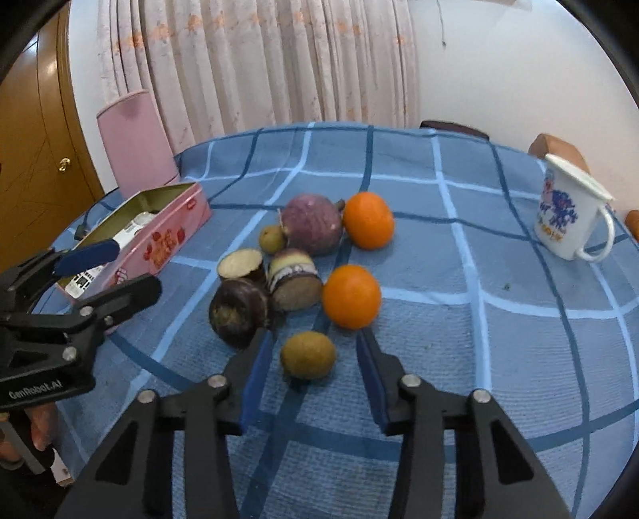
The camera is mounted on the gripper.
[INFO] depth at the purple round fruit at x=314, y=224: 17.3 centimeters.
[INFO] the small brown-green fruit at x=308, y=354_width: 3.0 centimeters.
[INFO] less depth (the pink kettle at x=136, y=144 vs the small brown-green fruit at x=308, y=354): The small brown-green fruit.
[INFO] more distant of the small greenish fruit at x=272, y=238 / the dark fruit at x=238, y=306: The small greenish fruit.
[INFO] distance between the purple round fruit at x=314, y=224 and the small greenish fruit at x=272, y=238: 4.2 centimeters.
